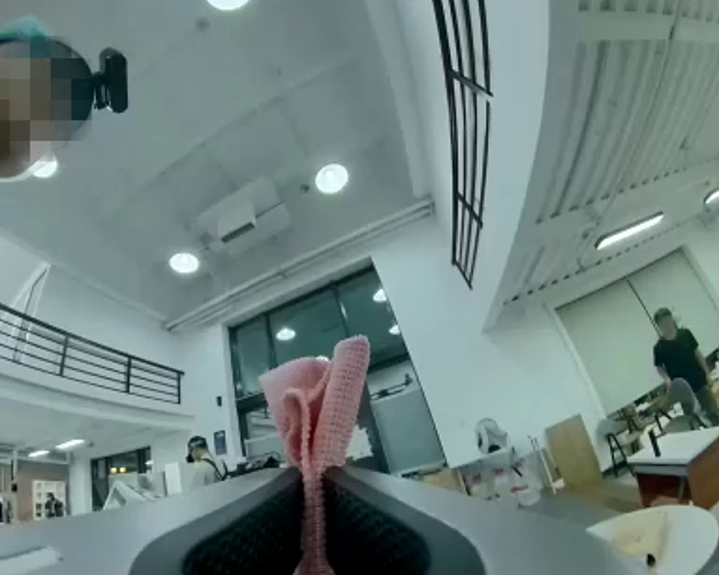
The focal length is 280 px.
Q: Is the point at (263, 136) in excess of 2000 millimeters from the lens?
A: Yes.
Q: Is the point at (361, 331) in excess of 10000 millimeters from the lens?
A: No.
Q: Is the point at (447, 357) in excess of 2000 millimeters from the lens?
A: Yes.
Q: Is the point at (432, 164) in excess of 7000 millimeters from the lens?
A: No.
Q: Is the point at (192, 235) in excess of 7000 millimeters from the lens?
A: No.
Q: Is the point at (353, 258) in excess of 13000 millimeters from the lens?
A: No.
